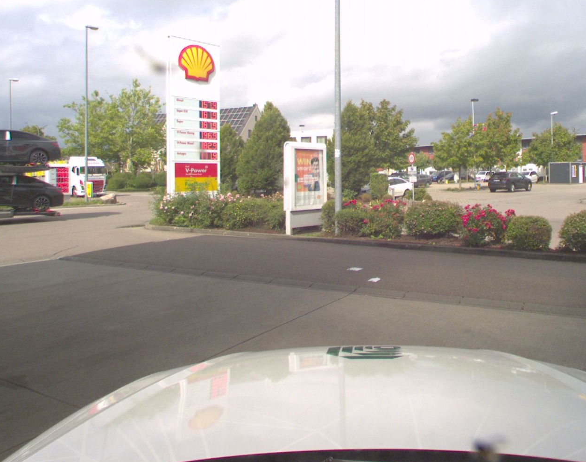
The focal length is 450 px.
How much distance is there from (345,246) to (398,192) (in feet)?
64.7

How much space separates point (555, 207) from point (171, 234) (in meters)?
16.5

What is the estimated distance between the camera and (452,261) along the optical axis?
809 cm

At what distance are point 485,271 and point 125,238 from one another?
1050 cm

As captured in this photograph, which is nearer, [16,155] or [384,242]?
[384,242]

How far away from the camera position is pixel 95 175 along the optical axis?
152 feet

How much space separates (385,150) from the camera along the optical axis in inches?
1136

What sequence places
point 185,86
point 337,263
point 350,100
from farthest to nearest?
1. point 350,100
2. point 185,86
3. point 337,263

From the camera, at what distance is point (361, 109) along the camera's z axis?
30798mm

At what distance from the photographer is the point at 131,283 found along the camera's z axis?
772 centimetres

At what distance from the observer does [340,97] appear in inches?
468

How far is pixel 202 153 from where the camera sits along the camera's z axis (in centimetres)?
1840

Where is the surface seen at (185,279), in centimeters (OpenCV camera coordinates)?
(-166, 74, 779)

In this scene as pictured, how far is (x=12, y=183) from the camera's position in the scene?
19542 millimetres

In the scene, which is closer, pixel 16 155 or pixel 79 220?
pixel 16 155

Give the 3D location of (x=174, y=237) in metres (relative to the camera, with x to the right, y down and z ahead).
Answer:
(-3.27, 0.12, 13.75)

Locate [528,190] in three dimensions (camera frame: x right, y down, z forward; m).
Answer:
(19.28, -3.14, 34.47)

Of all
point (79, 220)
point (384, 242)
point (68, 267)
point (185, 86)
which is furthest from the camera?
point (79, 220)

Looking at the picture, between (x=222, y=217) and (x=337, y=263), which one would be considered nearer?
(x=337, y=263)

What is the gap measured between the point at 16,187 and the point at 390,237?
51.8 feet

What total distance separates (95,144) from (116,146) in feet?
24.0

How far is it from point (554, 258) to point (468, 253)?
1582 mm

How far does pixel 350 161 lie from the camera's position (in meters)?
26.0
